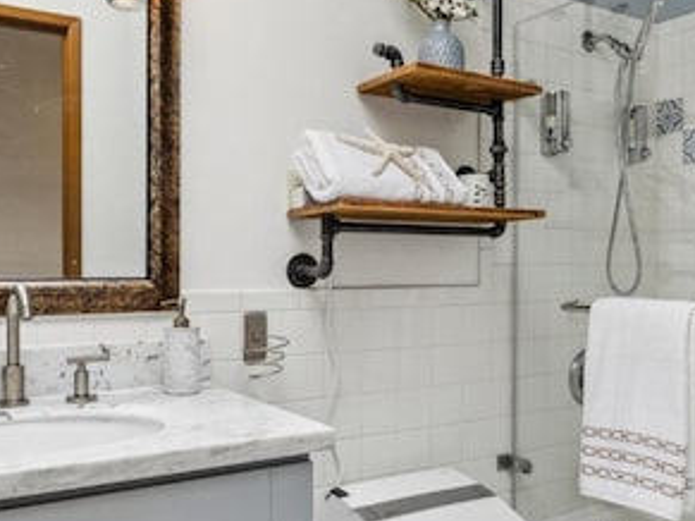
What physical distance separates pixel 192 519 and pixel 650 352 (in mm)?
1190

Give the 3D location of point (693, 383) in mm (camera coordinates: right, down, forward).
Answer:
(797, 284, 1682)

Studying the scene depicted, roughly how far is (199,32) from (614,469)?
55.4 inches

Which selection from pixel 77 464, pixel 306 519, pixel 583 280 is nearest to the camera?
pixel 77 464

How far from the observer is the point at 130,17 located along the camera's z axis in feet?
5.18

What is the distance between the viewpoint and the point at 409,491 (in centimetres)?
173

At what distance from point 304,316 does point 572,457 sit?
85 cm

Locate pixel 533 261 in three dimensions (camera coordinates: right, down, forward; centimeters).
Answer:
(54, 1, 213)

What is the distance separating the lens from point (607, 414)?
1.81 m

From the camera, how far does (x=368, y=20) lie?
1915 mm

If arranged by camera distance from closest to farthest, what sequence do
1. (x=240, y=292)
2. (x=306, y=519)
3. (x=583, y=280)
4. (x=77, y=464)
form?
(x=77, y=464) → (x=306, y=519) → (x=240, y=292) → (x=583, y=280)

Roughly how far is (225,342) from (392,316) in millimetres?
471

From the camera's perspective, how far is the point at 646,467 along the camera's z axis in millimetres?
1722

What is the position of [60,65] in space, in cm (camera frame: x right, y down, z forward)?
(-57, -39, 151)

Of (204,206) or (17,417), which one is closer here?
(17,417)

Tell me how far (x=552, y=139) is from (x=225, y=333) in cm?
111

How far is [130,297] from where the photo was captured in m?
1.54

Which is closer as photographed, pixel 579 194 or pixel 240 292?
pixel 240 292

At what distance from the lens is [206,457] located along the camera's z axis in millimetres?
1061

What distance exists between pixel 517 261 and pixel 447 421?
0.51 meters

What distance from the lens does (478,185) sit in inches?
75.0

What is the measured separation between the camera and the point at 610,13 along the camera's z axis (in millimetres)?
2041

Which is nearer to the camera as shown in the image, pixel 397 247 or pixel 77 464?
pixel 77 464
